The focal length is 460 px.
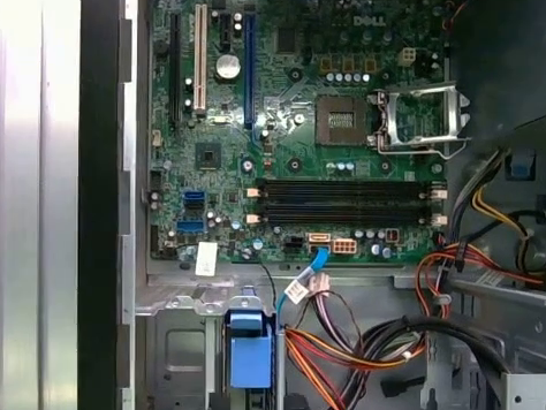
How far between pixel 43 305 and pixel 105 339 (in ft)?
0.675

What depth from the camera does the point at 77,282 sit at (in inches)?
8.34

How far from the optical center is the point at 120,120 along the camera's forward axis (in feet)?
0.727

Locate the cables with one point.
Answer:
(331, 359)

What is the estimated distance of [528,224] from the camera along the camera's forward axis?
1.331ft

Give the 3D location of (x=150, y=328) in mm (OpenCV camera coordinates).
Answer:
(-105, 106, 378)

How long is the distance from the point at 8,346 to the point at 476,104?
0.432m

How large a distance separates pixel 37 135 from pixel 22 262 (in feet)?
0.366

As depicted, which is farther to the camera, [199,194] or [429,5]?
[429,5]

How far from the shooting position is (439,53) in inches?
15.69

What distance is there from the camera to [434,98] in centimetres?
39.7

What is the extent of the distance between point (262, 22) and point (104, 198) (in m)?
0.240

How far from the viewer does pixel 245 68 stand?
0.385m

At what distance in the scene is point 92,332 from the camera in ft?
0.692

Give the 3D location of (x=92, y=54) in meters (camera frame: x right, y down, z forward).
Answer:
(-0.088, -0.073, 0.220)

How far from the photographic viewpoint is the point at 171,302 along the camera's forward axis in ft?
0.760

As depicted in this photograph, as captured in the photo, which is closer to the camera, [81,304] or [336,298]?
[81,304]

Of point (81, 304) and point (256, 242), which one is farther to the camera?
point (256, 242)
